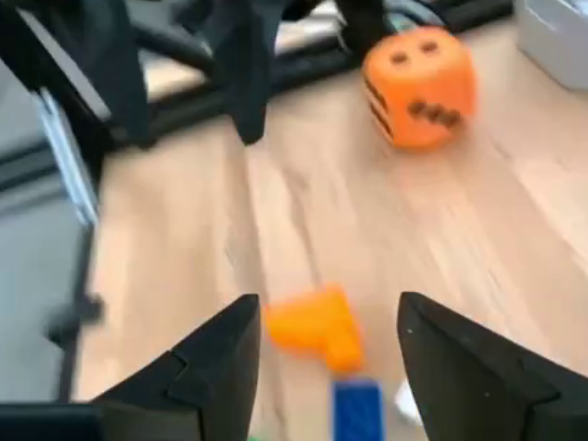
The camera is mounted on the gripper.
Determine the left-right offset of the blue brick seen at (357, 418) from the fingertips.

3.6 centimeters to the right.

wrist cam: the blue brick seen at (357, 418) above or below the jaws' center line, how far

15.4 centimeters down.

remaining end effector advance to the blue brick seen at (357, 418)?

13.0 centimeters.

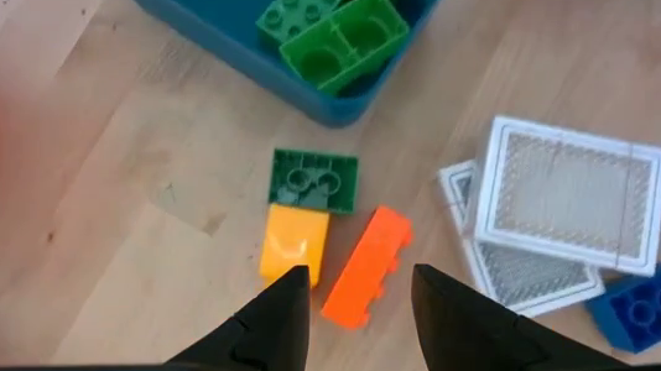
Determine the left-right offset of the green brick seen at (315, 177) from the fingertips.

1.3 centimeters to the left.

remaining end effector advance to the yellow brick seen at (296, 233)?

9.3 centimeters.

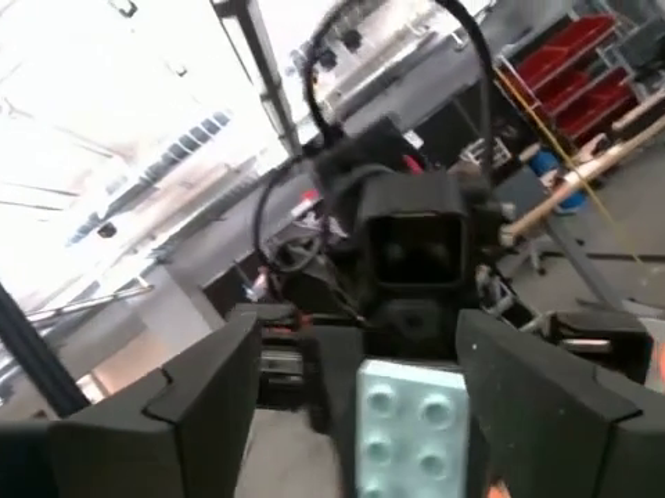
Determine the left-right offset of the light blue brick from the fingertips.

1.8 centimeters to the right.

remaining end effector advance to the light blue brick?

1.1 centimeters.

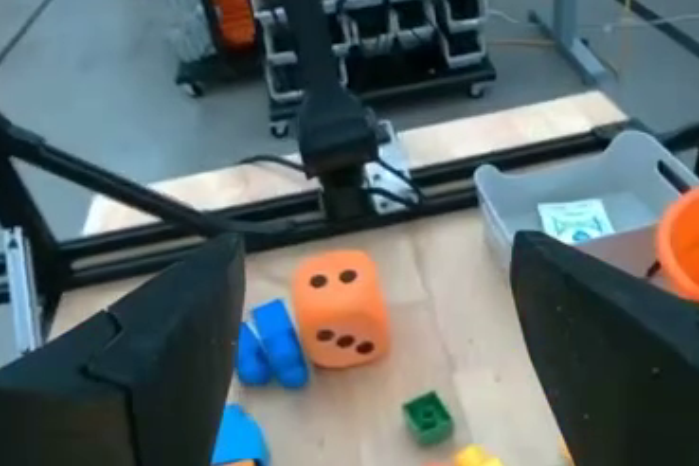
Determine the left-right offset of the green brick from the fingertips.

8.2 centimeters to the right.

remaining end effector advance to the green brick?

29.0 centimeters.

